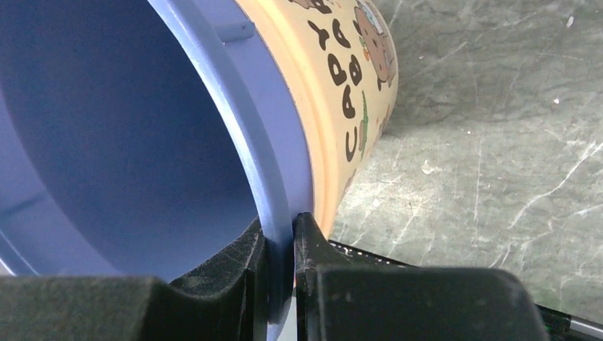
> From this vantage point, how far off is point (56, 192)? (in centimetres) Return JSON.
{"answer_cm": 24.4}
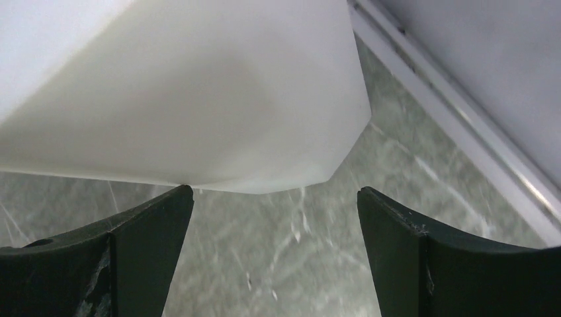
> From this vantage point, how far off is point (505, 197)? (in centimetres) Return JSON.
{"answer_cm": 28.2}
